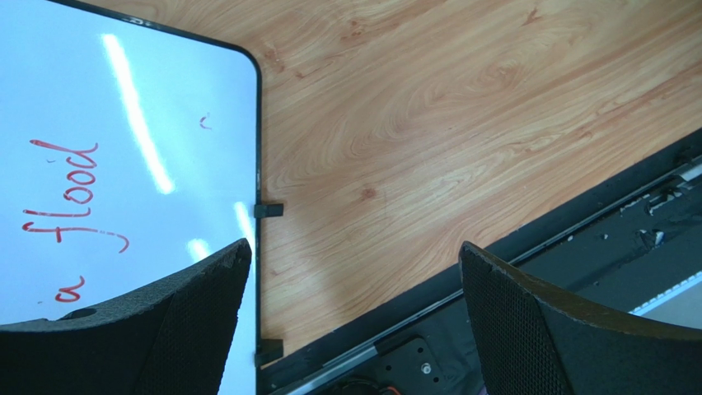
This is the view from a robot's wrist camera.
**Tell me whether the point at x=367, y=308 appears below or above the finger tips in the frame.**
In the frame, the point at x=367, y=308 is below the finger tips.

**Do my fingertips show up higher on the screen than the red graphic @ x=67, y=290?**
Yes.

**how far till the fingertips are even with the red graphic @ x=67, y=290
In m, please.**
About 0.028 m.

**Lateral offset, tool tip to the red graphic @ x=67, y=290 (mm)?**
Roughly 205 mm to the left for the red graphic @ x=67, y=290.

